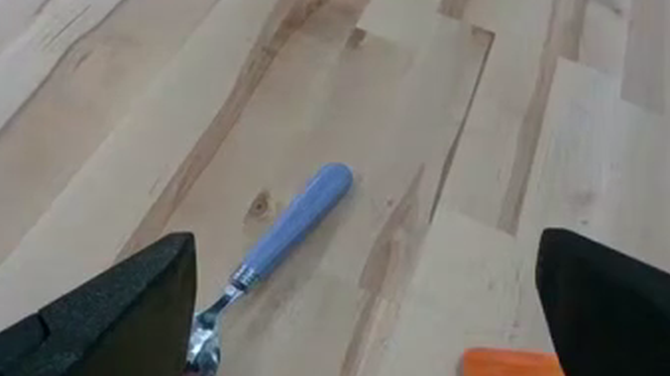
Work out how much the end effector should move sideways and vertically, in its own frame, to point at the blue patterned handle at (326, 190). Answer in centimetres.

You'd move 0.3 centimetres to the left and 8.0 centimetres down.

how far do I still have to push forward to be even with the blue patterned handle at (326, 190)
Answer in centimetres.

About 20.7 centimetres along the axis.

